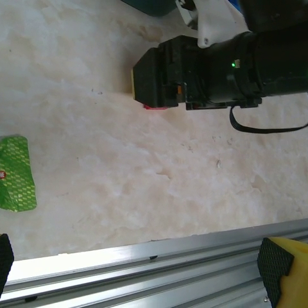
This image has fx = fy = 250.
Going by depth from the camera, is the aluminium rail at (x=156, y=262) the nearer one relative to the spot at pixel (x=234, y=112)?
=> yes
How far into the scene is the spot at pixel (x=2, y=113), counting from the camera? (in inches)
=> 8.8 in
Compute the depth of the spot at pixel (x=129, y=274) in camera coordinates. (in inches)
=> 11.5 in
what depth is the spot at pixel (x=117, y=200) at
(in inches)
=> 11.3 in
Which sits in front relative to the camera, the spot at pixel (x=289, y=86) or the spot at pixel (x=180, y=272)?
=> the spot at pixel (x=289, y=86)
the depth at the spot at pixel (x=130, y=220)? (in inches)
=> 11.6 in
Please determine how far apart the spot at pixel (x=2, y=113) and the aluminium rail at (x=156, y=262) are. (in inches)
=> 9.5 in
